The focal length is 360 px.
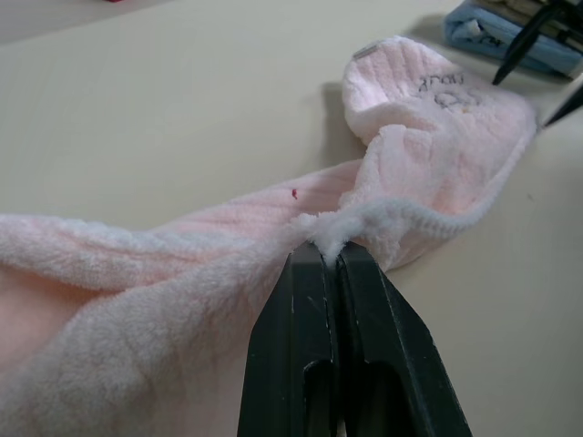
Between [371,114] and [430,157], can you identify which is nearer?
[430,157]

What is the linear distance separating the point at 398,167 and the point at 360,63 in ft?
0.585

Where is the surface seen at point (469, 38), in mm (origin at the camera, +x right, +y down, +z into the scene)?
(205, -211, 410)

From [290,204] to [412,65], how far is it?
0.188 m

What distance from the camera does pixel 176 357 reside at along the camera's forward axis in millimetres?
90

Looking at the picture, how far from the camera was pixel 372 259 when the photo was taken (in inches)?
3.07

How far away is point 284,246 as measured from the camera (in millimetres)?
93

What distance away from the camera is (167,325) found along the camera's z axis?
0.090m

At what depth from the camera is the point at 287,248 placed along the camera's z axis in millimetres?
93

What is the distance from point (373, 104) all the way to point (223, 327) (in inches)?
8.52

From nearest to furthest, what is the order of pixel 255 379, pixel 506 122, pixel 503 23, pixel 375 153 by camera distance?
pixel 255 379 < pixel 375 153 < pixel 506 122 < pixel 503 23

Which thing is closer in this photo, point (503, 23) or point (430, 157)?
point (430, 157)

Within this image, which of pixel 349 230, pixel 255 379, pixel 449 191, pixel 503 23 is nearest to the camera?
pixel 255 379

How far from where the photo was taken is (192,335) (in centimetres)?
9.1

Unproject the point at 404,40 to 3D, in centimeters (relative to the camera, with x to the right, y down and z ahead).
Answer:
(9.2, -15.0, 29.4)

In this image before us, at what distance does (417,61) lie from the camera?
28.8 centimetres

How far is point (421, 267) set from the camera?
0.177m

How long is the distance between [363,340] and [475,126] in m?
0.235

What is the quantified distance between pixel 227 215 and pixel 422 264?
3.87 inches

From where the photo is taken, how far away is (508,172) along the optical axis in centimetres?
22.6

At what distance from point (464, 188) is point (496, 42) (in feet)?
1.003

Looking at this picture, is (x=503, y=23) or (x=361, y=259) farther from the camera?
(x=503, y=23)

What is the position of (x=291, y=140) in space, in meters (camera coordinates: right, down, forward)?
(-0.001, -0.057, 0.255)
